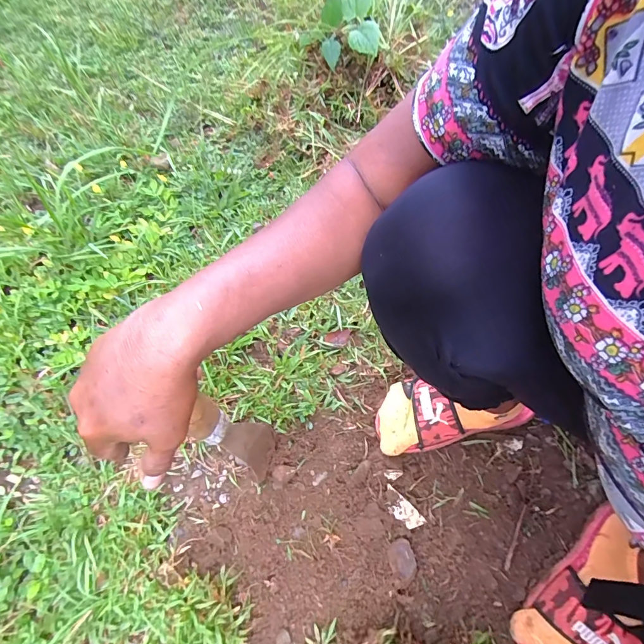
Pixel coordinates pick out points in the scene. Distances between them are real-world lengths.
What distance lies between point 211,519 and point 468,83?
1.919 feet

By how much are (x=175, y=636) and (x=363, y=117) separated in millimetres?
964

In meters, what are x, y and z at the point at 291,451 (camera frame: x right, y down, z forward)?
(-0.048, 0.203, 0.574)

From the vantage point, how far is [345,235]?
11.28 inches

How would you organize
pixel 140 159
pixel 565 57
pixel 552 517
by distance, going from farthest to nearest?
pixel 140 159
pixel 552 517
pixel 565 57

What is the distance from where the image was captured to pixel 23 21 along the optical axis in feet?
3.439

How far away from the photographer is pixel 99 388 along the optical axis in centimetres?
24.1

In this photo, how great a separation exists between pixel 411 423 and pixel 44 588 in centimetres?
53.4

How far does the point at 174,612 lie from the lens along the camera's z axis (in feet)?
1.535

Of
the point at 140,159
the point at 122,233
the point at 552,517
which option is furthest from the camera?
the point at 140,159

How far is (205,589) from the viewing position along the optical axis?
483mm

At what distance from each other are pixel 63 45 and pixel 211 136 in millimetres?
637

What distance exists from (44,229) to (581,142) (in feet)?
2.445

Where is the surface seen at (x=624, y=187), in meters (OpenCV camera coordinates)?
(0.134, -0.059, 0.162)

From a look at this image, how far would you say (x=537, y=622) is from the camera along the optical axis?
1.494 ft

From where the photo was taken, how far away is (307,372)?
2.023ft

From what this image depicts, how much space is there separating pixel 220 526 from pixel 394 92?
936mm

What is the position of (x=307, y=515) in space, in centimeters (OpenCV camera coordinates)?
(-2.1, 28.5, 53.9)

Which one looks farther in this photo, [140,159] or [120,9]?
[120,9]

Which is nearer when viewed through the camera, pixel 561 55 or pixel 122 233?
pixel 561 55

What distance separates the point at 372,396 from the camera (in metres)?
0.615

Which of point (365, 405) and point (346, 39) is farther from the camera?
point (346, 39)

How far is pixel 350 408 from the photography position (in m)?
0.603
